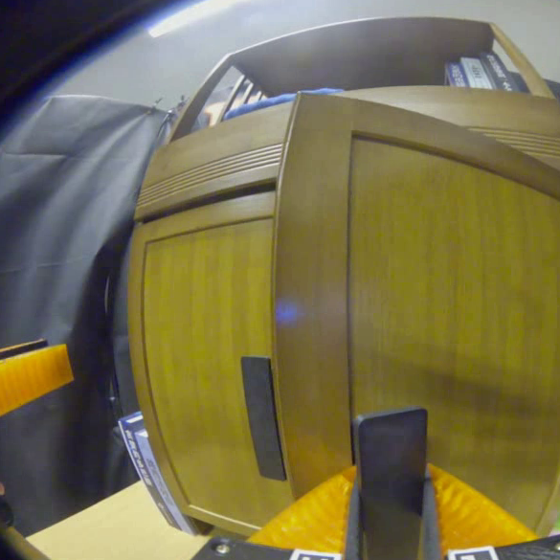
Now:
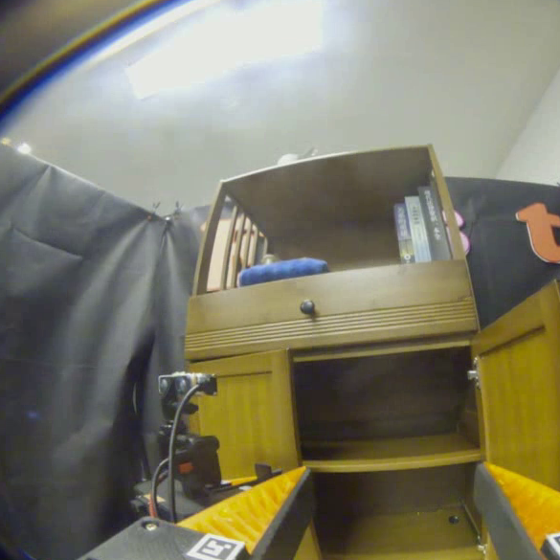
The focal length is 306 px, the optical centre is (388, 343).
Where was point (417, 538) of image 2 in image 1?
hidden
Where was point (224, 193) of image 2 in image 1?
[229, 64]
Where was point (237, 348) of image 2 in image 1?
[201, 192]
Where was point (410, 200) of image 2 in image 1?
[467, 60]
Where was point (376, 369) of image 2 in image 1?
hidden
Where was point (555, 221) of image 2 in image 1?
out of view
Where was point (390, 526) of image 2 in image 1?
hidden
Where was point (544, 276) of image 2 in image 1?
out of view
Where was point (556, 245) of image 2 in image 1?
out of view
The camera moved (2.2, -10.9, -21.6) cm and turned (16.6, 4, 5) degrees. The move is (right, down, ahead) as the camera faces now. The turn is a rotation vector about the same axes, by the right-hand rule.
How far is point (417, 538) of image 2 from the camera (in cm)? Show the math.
Same point in image 1: hidden, so can't triangulate
Depth by eye ≈ 57.8 cm
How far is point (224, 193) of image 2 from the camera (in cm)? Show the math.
Same point in image 1: (229, 64)
Lens distortion: too large to triangulate
Depth by eye ≈ 72.1 cm
